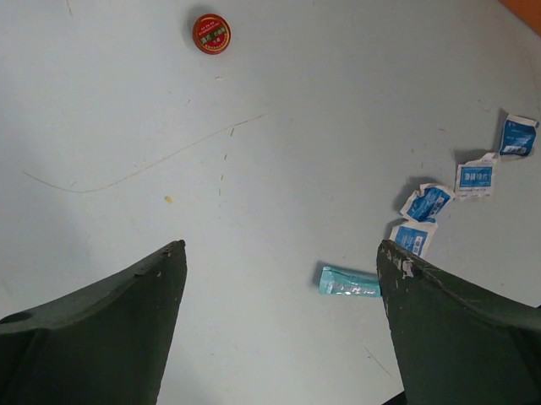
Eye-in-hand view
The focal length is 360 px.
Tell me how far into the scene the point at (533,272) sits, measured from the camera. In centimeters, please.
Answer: about 39.5 cm
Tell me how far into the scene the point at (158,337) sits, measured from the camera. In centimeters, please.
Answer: about 11.7 cm
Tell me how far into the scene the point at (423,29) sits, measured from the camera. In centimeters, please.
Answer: about 30.4 cm
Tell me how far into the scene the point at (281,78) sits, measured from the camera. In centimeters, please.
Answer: about 27.8 cm
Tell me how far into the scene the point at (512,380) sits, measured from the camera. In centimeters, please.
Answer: about 6.0 cm
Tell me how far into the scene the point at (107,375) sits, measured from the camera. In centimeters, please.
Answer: about 8.5 cm
